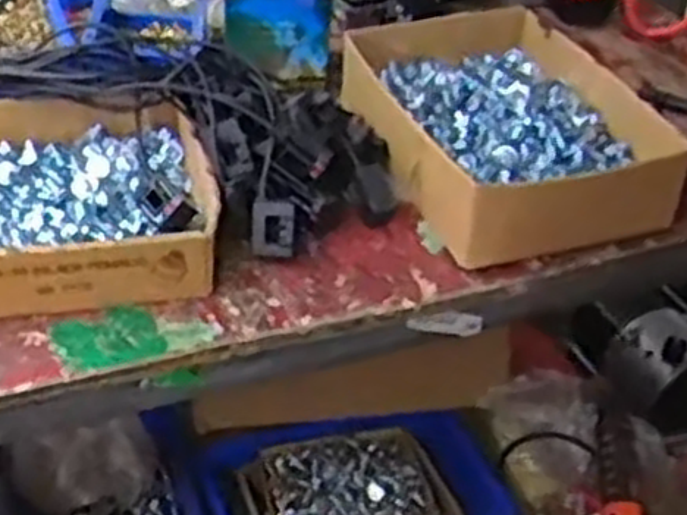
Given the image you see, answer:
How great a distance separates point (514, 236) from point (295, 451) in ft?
1.631

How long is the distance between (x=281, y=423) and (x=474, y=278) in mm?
473

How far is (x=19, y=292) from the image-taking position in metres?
0.677

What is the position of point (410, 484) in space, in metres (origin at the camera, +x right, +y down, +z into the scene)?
(0.070, 0.242, 1.119)

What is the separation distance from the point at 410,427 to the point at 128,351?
569mm

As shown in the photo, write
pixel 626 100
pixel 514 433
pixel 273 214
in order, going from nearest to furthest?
pixel 273 214 < pixel 626 100 < pixel 514 433

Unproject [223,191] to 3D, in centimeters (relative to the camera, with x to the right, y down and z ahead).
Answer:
(-8.5, -4.7, 74.2)

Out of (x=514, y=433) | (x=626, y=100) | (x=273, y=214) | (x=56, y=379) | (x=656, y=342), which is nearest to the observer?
(x=56, y=379)

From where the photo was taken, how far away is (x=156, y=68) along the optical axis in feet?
2.490

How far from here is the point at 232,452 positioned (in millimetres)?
1129

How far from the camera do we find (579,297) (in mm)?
797

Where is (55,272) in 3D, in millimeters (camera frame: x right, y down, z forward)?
(-189, 9, 674)

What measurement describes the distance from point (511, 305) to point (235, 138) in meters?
0.232

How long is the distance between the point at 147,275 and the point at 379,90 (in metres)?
0.235

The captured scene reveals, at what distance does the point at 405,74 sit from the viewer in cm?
90.4

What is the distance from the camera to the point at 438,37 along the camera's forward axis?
2.972ft

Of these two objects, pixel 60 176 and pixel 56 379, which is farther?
pixel 60 176

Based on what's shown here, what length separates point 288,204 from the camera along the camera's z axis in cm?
74.0

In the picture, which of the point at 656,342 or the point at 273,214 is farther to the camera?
the point at 656,342

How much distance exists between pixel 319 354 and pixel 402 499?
16.99 inches

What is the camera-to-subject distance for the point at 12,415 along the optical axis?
651 millimetres

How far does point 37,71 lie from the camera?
767 millimetres

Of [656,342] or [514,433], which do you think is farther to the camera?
[656,342]
